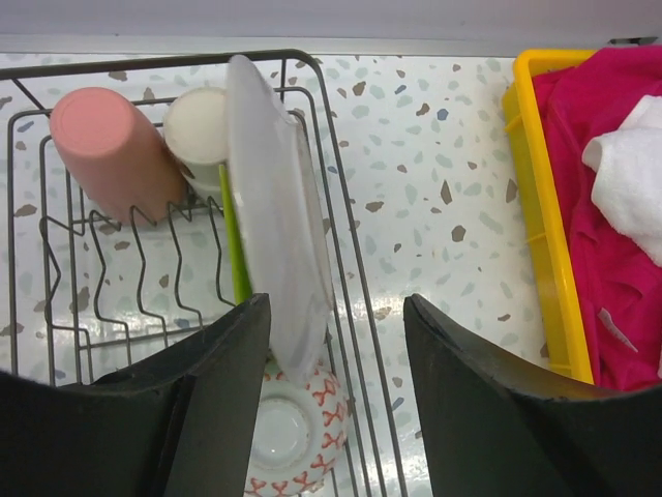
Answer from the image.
In the camera view, which side of the pink cup at (114, 145), right or left, faces away from the gripper?
=> left
Should a stitched panorama frame go on the right or left edge to reveal more space on the pink cup at (114, 145)'s side of the gripper?
=> left
